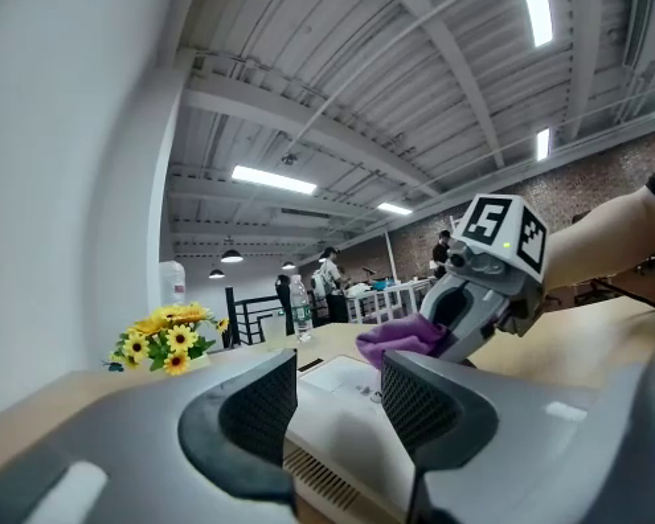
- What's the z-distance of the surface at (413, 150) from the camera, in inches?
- The camera is 121.4 in from the surface at (413, 150).
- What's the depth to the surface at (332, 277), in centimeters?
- Estimated at 321.7 cm.
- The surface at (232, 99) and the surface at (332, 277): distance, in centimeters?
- Just about 266.9 cm.
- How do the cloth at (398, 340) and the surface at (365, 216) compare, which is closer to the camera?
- The closer one is the cloth at (398, 340).
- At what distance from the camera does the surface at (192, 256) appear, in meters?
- Approximately 4.916 m.
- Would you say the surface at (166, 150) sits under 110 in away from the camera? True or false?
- True
